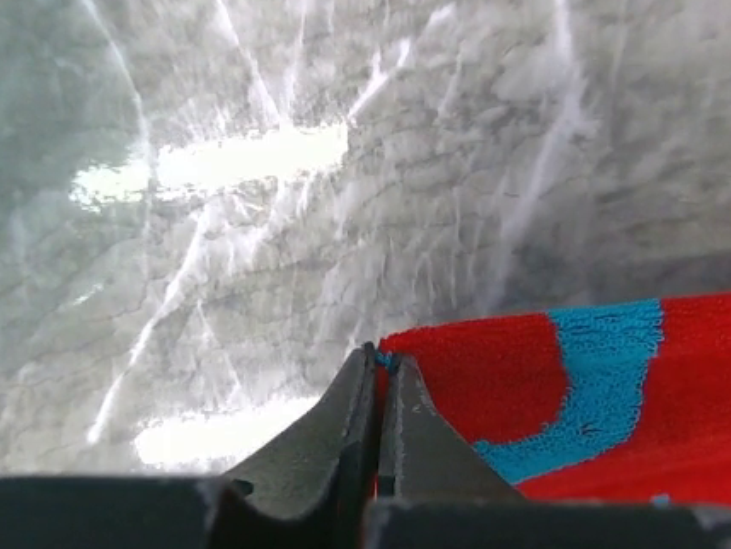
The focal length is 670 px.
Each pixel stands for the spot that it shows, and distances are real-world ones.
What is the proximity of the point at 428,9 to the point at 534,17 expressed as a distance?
0.030 meters

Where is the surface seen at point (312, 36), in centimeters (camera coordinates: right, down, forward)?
(-1.4, -6.6, 18.8)

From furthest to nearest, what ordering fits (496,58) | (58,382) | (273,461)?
1. (58,382)
2. (496,58)
3. (273,461)

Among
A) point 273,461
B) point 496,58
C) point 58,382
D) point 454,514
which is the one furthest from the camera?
point 58,382

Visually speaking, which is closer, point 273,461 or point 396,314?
point 273,461

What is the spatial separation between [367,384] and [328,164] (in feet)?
0.297

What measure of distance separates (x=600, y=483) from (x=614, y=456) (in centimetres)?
1.0

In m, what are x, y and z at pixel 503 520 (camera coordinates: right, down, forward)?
(0.007, 0.012, 0.032)

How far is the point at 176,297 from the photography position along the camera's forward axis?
202 mm

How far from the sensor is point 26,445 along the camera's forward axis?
21.2cm

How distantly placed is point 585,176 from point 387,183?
58mm

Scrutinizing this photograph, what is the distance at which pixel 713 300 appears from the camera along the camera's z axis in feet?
0.600

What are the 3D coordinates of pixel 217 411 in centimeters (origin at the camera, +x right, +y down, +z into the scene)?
(-4.5, 4.2, 20.8)

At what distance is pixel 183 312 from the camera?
0.666 ft

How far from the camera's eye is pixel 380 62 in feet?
0.618

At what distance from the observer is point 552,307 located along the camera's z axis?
199 millimetres

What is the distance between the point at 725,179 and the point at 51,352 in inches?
8.18

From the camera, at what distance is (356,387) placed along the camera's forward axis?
0.119 m

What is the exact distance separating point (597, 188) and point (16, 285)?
0.174m

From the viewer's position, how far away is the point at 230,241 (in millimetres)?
199

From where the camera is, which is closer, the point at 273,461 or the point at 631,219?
the point at 273,461

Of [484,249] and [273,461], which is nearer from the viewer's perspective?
[273,461]

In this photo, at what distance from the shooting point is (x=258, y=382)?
0.206 m
